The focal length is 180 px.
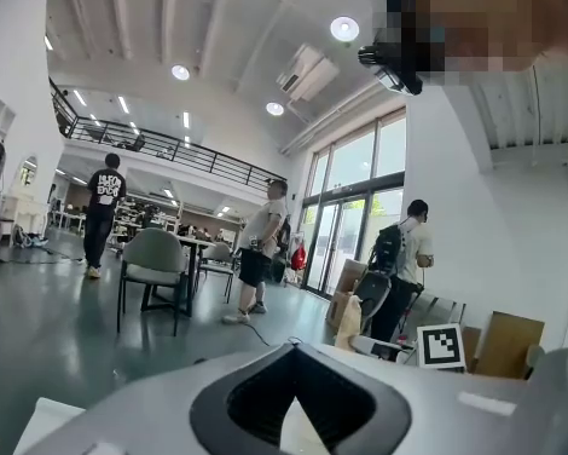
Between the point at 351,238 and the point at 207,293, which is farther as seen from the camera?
the point at 351,238

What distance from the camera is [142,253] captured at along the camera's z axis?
1.027 meters

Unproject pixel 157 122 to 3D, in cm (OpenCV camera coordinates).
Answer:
(-493.6, -425.3, 615.2)

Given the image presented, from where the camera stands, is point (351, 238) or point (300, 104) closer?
point (351, 238)

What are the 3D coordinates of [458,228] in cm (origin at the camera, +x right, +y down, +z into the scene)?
(219.6, -7.1, 178.5)

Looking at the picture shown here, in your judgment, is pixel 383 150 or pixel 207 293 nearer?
pixel 207 293

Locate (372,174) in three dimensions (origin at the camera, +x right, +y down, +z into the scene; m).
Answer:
(1.885, -1.175, 3.700)

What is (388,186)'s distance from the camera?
10.713 ft

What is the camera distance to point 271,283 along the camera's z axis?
14.864ft

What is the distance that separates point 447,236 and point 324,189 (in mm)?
3607

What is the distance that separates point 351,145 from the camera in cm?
471.8

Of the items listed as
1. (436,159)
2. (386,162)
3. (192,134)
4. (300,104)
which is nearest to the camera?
(436,159)

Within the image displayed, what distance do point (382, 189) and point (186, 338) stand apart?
3.885 meters

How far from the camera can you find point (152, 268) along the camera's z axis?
3.458 ft

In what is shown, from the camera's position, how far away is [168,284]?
3.987 ft

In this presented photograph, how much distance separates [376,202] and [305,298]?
8.181ft

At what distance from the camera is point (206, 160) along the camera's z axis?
565.9 cm

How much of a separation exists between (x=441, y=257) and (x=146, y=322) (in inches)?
129.50

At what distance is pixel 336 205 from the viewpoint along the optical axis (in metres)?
4.515

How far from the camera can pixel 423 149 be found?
8.144 ft

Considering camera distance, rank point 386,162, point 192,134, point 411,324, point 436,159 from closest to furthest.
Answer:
1. point 411,324
2. point 436,159
3. point 386,162
4. point 192,134

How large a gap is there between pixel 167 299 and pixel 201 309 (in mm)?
390

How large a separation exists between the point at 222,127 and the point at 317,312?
6.490m
